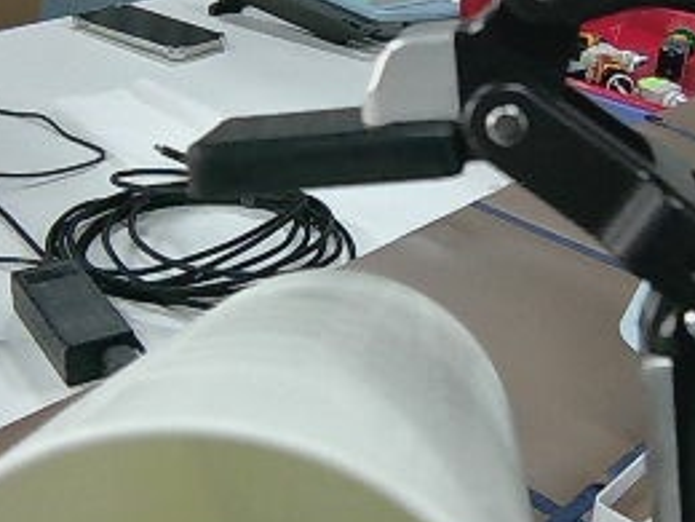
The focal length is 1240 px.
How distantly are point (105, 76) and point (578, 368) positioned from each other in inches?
27.88

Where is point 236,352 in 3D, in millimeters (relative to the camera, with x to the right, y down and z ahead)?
(-13, 11, 151)

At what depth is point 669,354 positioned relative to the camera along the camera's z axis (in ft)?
0.533

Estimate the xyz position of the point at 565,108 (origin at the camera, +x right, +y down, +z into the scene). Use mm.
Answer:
(27, -19, 154)

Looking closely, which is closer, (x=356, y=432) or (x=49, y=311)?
(x=356, y=432)

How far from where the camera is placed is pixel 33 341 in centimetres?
83.8

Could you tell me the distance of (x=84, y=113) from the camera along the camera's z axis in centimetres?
117.2

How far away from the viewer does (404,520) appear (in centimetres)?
18.6

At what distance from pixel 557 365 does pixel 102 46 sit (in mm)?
789

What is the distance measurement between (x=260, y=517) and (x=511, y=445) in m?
0.043

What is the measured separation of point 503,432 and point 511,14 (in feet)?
0.188

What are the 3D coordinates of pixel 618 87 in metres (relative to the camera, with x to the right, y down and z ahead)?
(0.275, -0.176, 1.233)

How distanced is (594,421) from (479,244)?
0.197m

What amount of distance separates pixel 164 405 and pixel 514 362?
590 millimetres

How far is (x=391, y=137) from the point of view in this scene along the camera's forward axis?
159 millimetres

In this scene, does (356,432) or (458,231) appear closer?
(356,432)

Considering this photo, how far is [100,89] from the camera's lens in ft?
4.026

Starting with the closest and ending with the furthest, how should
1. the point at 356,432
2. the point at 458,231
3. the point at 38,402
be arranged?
the point at 356,432 < the point at 38,402 < the point at 458,231

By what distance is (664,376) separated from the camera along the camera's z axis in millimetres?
163

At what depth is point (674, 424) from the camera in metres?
0.165

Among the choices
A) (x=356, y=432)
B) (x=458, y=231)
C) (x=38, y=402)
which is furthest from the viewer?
(x=458, y=231)

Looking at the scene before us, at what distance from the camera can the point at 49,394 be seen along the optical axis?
31.06 inches

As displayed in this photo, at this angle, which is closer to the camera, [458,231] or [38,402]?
[38,402]
